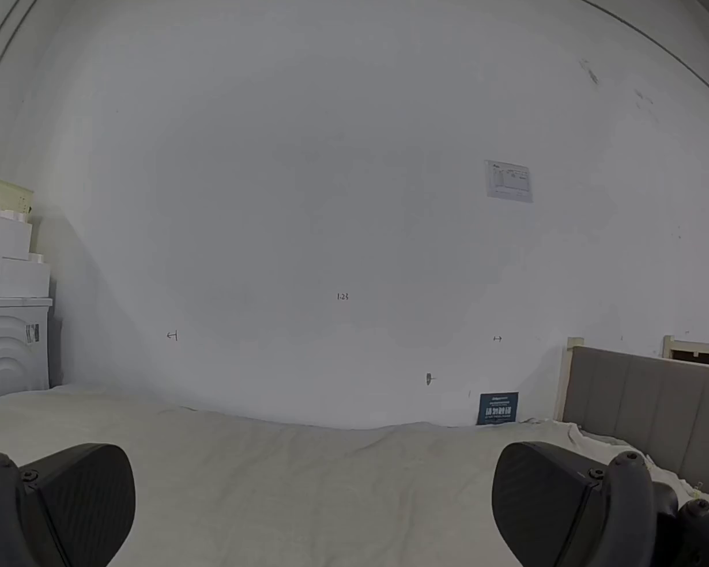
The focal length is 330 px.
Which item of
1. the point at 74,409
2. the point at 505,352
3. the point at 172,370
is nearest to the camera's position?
the point at 74,409

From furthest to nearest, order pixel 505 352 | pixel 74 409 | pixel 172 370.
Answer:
pixel 505 352 > pixel 172 370 > pixel 74 409

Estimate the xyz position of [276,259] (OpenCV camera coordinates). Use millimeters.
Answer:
(-279, -87, 1156)

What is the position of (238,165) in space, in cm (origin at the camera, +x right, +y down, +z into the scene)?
(-44.2, -46.7, 116.7)

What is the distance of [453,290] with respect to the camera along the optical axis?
119.2cm

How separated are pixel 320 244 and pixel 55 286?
126.4 cm

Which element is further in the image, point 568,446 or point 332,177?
point 332,177

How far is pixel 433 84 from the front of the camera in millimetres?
1240

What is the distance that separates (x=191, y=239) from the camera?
113.9cm

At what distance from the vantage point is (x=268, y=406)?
111.3cm

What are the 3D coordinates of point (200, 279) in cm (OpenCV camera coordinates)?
(-57.5, -1.7, 113.1)

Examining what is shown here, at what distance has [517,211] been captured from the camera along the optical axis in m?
1.230

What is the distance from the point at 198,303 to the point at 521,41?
2046 mm

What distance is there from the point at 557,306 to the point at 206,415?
1.426m

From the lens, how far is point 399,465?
78.1 cm

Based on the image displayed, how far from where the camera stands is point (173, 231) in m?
1.135

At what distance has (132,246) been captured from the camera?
3.674 ft

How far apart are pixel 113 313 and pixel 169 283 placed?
0.994 ft

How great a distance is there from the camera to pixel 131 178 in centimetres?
113.4

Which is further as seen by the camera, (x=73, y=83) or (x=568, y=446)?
(x=73, y=83)

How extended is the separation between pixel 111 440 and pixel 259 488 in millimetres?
438

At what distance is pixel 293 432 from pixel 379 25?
1760 mm
